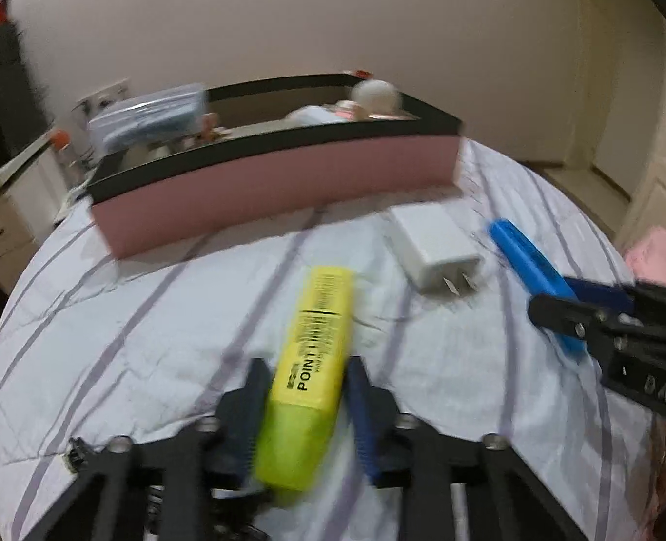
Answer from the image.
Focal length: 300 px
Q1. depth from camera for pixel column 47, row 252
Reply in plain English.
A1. Pixel column 47, row 252 sits 16.9 centimetres from the camera.

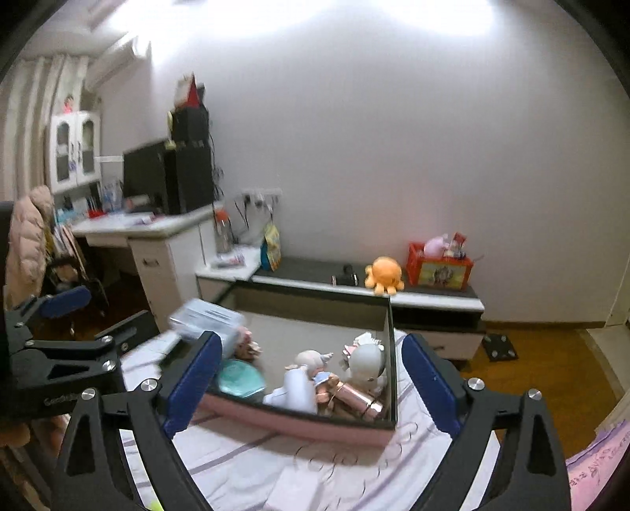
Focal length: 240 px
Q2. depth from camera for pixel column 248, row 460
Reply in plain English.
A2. Pixel column 248, row 460 sits 19.1 centimetres from the camera.

